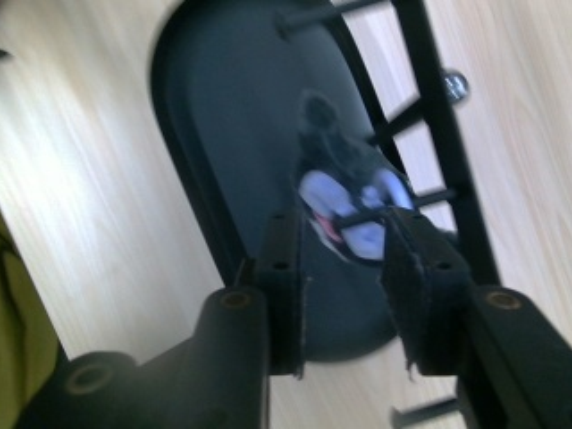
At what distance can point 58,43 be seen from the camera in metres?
0.314

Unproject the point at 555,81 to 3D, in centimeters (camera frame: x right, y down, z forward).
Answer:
(21.1, -10.5, 29.0)

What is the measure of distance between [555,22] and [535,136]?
0.291 feet

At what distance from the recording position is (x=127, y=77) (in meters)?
0.313

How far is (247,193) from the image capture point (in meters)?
0.314

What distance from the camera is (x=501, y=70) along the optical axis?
0.292 metres

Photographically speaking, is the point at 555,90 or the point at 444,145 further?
the point at 555,90

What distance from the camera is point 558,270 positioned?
303 mm

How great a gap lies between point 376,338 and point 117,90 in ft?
0.950

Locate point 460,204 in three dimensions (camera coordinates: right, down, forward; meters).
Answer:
(0.055, -0.003, 0.120)

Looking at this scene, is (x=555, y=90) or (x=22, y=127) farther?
(x=22, y=127)

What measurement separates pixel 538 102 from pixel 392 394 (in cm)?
26.6

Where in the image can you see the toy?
(353, 206)

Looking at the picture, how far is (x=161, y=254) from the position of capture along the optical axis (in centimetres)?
32.5

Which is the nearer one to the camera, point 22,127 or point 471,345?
point 471,345

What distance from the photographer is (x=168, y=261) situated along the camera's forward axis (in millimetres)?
326

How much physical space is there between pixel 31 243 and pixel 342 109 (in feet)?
0.906

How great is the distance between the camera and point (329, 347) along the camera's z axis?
32.1 cm
